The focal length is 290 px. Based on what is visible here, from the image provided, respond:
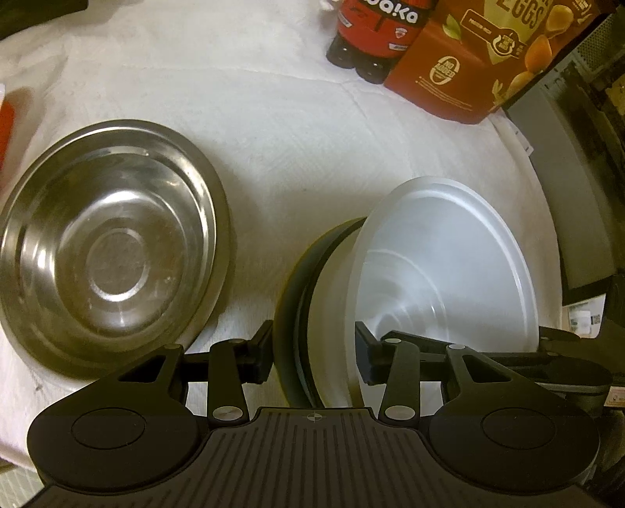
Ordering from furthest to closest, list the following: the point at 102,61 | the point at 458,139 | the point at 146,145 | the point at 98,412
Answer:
the point at 458,139 → the point at 102,61 → the point at 146,145 → the point at 98,412

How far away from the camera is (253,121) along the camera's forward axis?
0.26m

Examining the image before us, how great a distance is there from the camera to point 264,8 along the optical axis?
0.26 m

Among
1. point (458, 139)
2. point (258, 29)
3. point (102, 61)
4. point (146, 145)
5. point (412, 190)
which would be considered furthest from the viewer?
point (458, 139)

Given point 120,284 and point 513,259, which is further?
point 120,284

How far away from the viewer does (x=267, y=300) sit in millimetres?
213

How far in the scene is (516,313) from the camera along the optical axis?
14.6 cm

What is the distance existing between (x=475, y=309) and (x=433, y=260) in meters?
0.04

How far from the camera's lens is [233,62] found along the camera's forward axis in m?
0.27

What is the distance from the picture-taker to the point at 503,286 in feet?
0.50

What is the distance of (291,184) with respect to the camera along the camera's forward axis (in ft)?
0.82

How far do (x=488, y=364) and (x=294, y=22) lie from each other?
0.41 m

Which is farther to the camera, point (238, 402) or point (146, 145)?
point (146, 145)

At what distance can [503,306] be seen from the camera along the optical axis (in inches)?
6.03

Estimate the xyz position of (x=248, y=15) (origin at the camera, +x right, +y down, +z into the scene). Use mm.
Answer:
(-80, -294, 259)

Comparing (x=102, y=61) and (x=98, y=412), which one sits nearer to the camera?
(x=98, y=412)

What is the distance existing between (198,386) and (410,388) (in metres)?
0.15

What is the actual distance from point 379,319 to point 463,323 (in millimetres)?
59

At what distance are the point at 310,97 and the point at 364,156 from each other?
92 millimetres

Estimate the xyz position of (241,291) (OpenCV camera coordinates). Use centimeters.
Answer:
(-5.2, 2.6, 20.9)

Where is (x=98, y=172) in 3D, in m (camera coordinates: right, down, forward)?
(-0.157, -0.061, 0.164)

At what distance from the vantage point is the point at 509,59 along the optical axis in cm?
23.2

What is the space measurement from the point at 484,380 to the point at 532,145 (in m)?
0.46
